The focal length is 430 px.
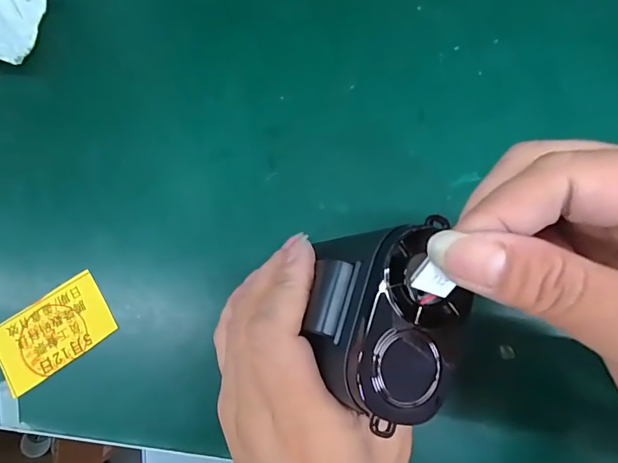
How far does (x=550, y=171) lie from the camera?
13.4cm

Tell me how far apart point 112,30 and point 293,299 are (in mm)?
230

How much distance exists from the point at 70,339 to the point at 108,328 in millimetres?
21

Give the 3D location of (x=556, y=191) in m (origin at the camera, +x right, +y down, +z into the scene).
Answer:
(0.067, -0.011, 0.132)

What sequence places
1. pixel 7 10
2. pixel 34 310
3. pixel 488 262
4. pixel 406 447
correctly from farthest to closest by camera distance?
pixel 7 10 > pixel 34 310 > pixel 406 447 > pixel 488 262

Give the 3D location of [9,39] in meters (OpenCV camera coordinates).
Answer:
(-0.181, -0.116, 0.241)

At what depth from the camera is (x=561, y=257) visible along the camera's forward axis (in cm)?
12.9

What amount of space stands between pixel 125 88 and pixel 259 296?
19.2 centimetres

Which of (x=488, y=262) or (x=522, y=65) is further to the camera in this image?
(x=522, y=65)

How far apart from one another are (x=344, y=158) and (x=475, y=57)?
0.101 meters

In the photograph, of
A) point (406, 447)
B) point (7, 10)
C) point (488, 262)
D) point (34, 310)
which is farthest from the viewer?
point (7, 10)

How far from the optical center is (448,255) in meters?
0.136

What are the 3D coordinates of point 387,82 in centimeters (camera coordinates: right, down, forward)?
(4.4, -8.9, 27.1)

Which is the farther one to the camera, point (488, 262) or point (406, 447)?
point (406, 447)

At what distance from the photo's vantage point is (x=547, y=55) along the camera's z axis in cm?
27.8

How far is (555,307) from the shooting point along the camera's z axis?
127mm

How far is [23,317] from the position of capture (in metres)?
0.213

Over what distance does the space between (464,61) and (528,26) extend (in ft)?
0.134

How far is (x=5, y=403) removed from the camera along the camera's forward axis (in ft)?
0.657

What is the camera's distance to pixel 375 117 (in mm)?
266

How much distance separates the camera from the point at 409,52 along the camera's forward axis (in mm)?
278

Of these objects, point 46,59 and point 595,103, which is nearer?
point 46,59

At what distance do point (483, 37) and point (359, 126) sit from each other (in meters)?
0.094
